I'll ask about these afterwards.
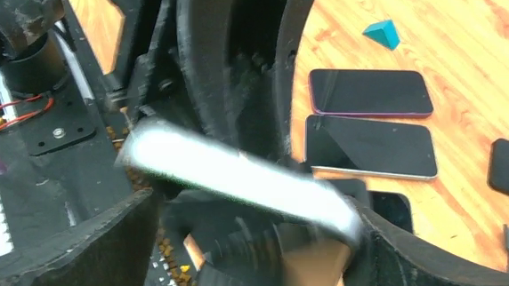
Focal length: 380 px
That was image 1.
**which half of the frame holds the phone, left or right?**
right

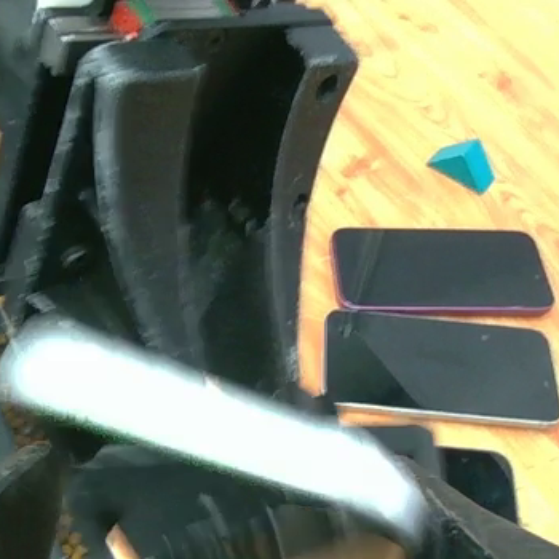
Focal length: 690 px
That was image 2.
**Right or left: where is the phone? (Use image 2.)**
right

